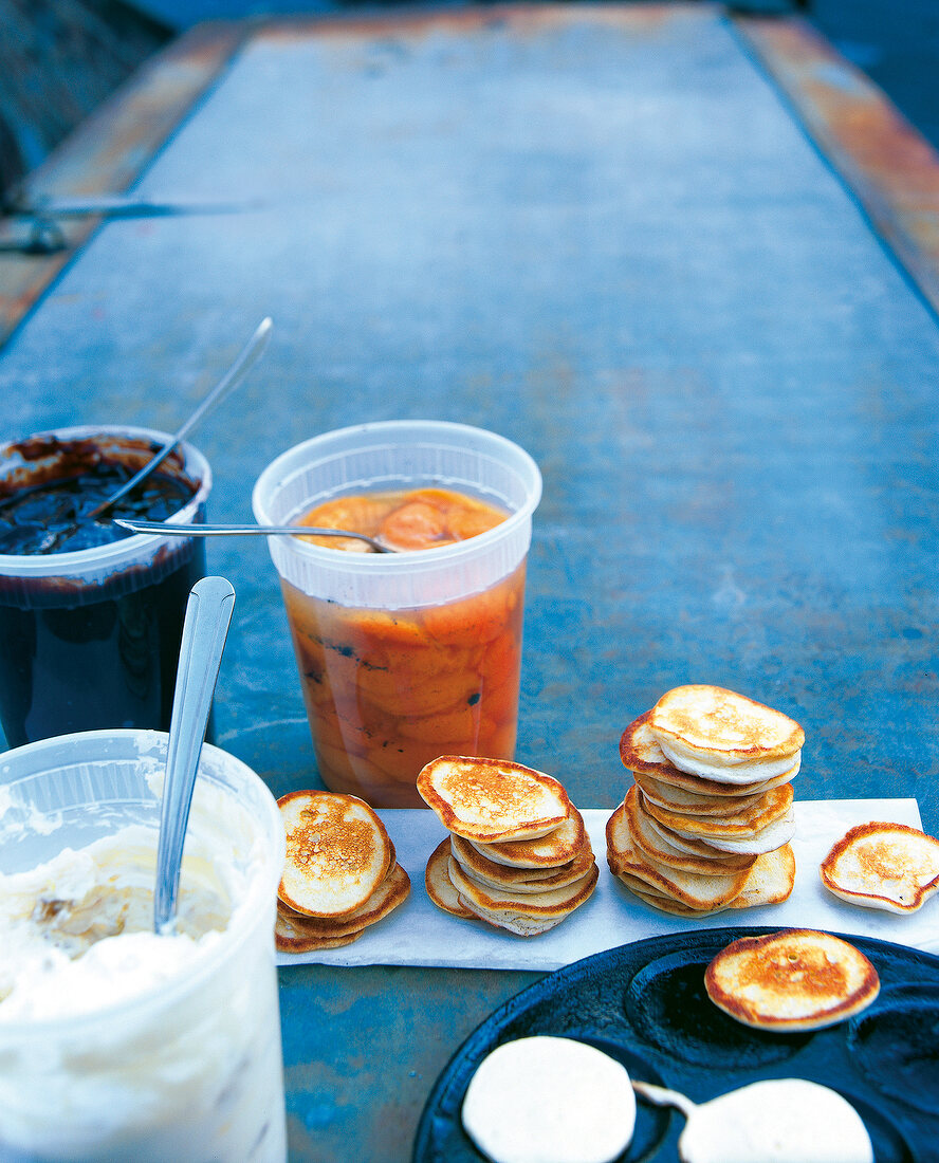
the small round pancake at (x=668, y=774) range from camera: 546 millimetres
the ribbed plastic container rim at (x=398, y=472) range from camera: 693 millimetres
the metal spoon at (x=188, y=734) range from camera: 497 millimetres
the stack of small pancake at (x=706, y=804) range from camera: 544 millimetres
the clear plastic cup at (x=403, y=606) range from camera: 590 millimetres
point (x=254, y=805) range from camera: 488 millimetres
